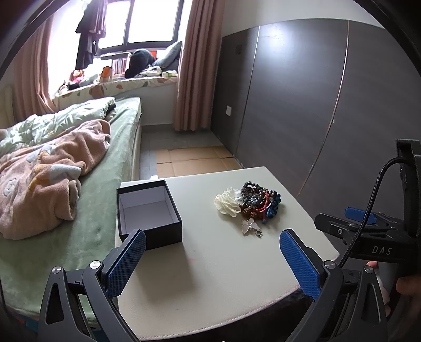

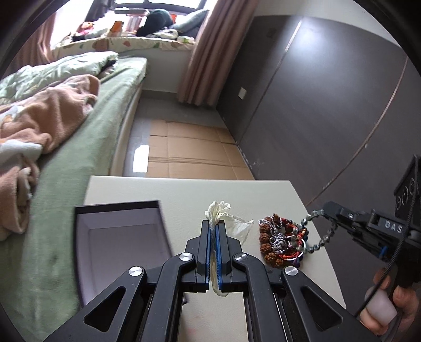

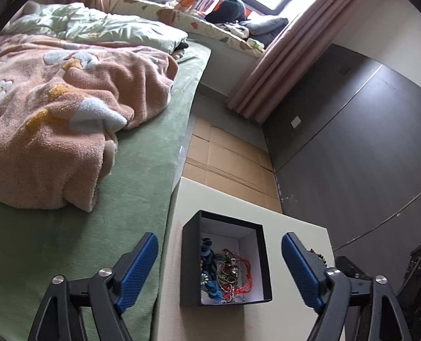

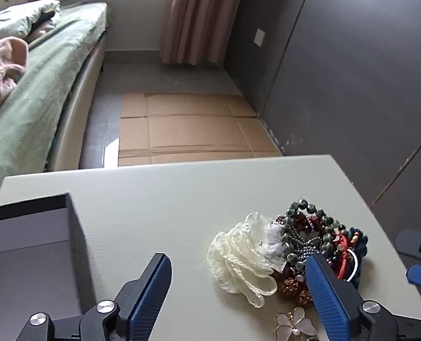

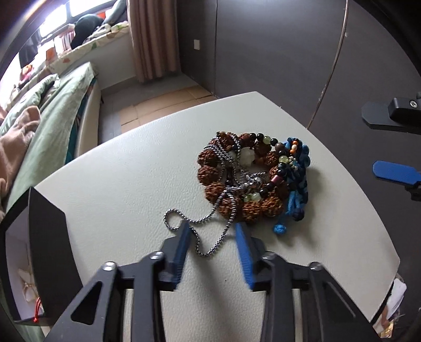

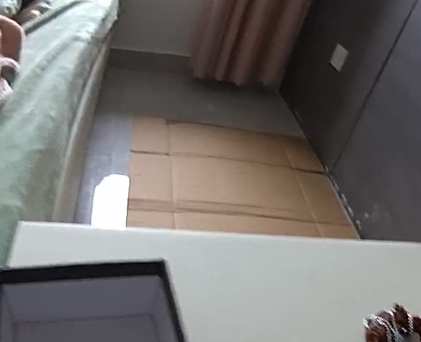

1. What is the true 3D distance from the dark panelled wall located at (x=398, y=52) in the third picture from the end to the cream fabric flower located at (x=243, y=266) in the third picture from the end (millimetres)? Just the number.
692
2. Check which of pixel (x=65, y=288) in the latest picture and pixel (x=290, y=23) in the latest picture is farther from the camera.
pixel (x=290, y=23) in the latest picture
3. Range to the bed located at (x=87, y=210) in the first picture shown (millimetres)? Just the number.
287
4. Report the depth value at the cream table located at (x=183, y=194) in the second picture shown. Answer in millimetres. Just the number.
263
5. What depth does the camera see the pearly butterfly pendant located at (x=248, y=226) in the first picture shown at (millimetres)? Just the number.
320
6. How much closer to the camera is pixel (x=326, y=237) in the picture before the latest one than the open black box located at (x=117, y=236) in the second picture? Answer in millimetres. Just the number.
61
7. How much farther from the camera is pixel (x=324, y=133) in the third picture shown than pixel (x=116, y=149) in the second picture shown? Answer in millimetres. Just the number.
500
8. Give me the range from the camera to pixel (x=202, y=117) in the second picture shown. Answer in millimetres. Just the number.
1440
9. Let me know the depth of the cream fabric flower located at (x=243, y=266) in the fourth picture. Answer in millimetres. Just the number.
183
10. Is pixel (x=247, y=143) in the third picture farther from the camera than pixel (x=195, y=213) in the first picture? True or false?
True.
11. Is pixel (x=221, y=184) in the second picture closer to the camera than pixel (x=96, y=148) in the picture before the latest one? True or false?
False.
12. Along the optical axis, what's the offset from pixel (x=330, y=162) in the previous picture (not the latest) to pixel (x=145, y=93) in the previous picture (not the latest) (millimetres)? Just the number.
958
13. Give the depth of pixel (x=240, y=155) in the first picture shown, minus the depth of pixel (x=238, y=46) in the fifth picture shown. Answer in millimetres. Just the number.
746
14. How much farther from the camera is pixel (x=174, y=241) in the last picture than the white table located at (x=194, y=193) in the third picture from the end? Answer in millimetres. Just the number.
61
